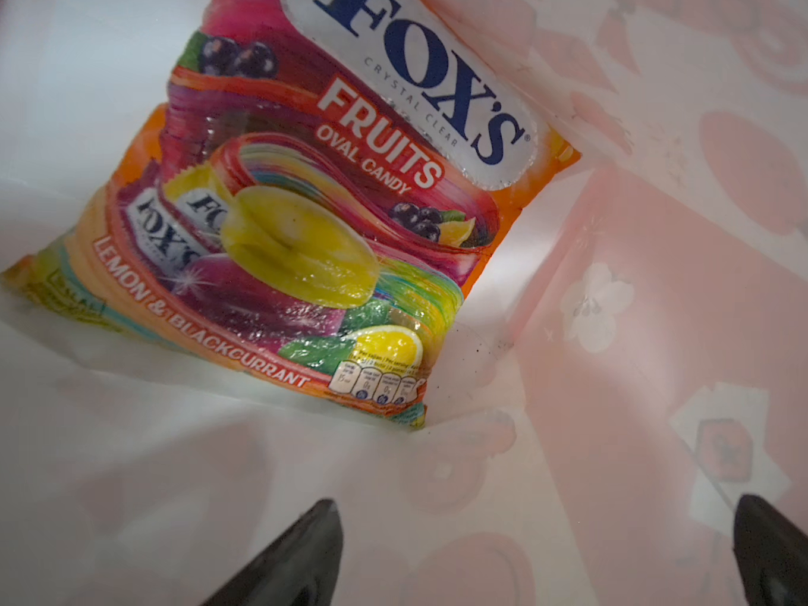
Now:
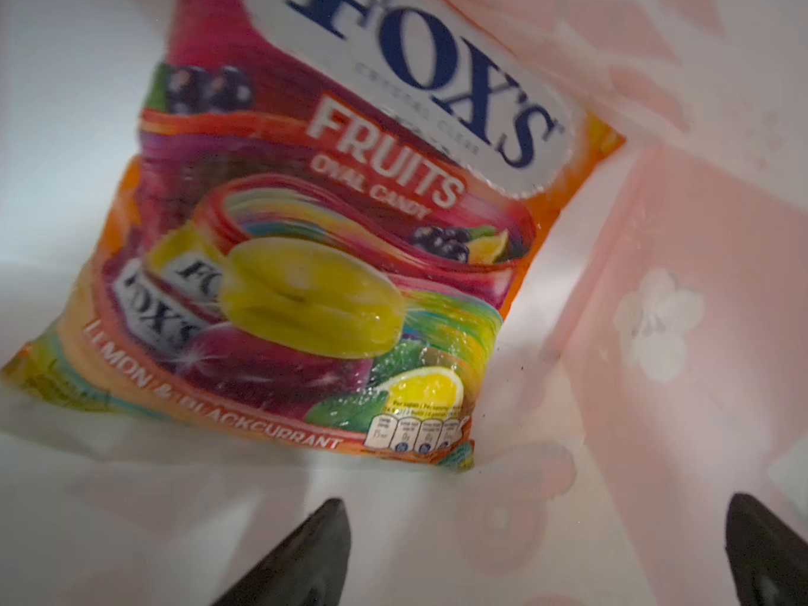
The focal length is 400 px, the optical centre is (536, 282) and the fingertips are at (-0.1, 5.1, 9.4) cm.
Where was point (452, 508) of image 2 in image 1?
[400, 459]
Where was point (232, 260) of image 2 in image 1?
[238, 200]
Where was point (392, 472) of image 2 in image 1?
[349, 421]
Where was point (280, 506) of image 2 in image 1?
[242, 432]
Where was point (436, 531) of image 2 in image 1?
[382, 477]
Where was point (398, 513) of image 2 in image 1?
[350, 455]
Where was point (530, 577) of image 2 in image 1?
[466, 517]
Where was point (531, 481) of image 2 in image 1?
[475, 442]
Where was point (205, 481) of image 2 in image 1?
[177, 400]
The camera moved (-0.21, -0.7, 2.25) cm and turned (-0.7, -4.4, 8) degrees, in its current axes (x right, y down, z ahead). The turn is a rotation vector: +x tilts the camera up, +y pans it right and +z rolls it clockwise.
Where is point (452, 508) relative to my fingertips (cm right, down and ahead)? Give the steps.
Match in image 1: (400, 459)
Lens distortion: small
Corrected for the turn = (400, 459) rotated by (0.7, 4.4, -8) degrees = (459, 464)
Disparity in y = 464 - 508 = -44 px
Pixels from centre = 464 - 282 = 182 px
Depth = (focal length · move down - pixels from centre · move ahead) / disparity = (400 · (-0.7) - 182 · 2.25) / (-44) = (-280 - 409.5) / (-44) = -689.5 / (-44) = 15.7 cm
Right of the camera ≈ -3.3 cm
Down from the camera ≈ 8.2 cm
From the fingertips = (right, down, depth) - fingertips = (-3.3, 8.2, 15.7) - (-0.1, 5.1, 9.4) = (-3.2, 3.1, 6.3) cm
If I closed now, would that point be between the fingertips? no
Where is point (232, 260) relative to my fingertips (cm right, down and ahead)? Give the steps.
Match in image 1: (238, 200)
Lens distortion: small
Corrected for the turn = (238, 200) rotated by (0.7, 4.4, -8) degrees = (274, 237)
Disparity in x = 274 - 232 = 42 px
Pixels from centre = 274 - 536 = -262 px
Depth = (focal length · move right - pixels from centre · move ahead) / disparity = (400 · (-0.21) - (-262) · 2.25) / 42 = (-84 - (-589.5)) / 42 = 505.5 / 42 = 12.0 cm
Right of the camera = (x - centre x) · depth / focal length = (232 - 536) · 12.0 / 400 = -9.1 cm
Down from the camera = (y - centre y) · depth / focal length = (260 - 282) · 12.0 / 400 = -0.7 cm
From the fingertips = (right, down, depth) - fingertips = (-9.1, -0.7, 12.0) - (-0.1, 5.1, 9.4) = (-9.0, -5.8, 2.6) cm
If I closed now, would that point be between the fingertips? no
